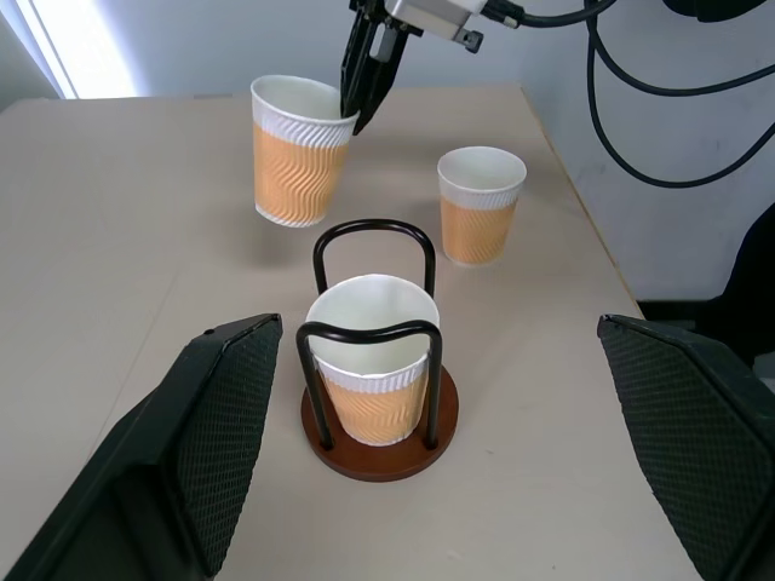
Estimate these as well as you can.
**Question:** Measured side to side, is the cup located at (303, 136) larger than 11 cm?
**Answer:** no

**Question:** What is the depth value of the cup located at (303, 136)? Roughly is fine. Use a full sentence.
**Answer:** The cup located at (303, 136) has a depth from the camera of 12 in.

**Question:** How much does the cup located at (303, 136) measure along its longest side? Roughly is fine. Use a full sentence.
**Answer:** In real life, the cup located at (303, 136) is about 4 in long.

